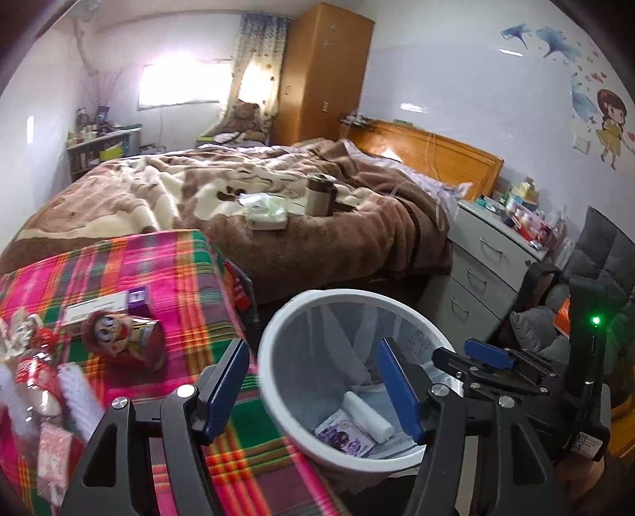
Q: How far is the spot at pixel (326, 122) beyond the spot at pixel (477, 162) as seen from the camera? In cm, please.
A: 82.2
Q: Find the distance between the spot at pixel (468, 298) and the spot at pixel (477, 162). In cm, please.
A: 72.2
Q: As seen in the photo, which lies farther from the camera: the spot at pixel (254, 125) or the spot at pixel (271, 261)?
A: spot at pixel (254, 125)
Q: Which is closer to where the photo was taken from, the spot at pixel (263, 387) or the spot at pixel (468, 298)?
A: spot at pixel (263, 387)
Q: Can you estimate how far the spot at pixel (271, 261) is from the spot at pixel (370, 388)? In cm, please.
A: 35.1
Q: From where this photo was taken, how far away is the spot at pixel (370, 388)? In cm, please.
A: 37.4
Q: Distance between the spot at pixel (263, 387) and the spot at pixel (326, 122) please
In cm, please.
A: 212.8
